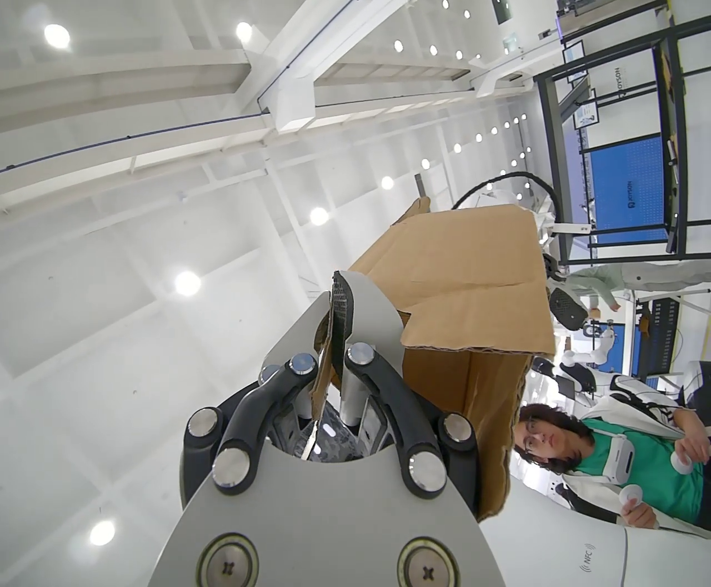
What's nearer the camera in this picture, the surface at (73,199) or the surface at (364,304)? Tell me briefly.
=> Should be the surface at (364,304).
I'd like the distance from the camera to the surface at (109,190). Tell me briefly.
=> I'd say 10.5 feet.
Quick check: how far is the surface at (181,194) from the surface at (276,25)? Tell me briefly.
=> Close to 9.2 feet.
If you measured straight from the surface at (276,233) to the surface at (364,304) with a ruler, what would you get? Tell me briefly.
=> roughly 13.6 feet
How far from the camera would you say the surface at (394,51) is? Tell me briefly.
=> Estimated at 13.9 feet.
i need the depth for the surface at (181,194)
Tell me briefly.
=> Roughly 11.6 feet from the viewpoint.
